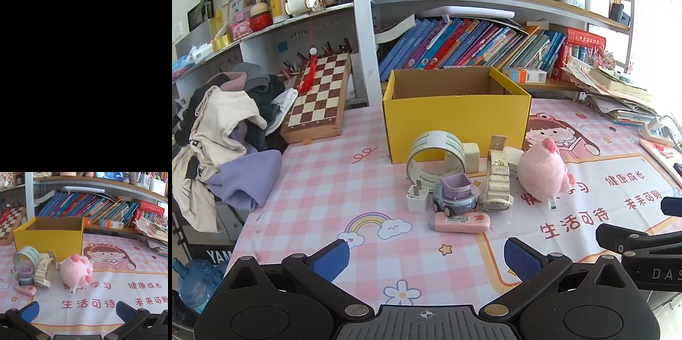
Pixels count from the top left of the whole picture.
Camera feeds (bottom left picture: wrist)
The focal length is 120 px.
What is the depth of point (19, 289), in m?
0.292
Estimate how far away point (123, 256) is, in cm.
48.3
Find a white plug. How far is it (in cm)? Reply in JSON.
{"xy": [14, 273], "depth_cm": 32.2}
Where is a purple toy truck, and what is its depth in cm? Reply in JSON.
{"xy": [26, 276], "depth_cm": 29.3}
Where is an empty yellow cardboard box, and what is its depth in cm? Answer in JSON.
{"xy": [49, 242], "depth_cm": 36.7}
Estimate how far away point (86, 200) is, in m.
0.612
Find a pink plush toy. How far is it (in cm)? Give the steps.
Pixel: (77, 269)
Edge pixels: (68, 256), (86, 284)
Size in pixels = sqrt((86 - 68)^2 + (284 - 256)^2) = 33 px
Physical size: about 8.3 cm
Distance = focal length * physical size / size in pixels = 120 * 8.3 / 33 = 30.2 cm
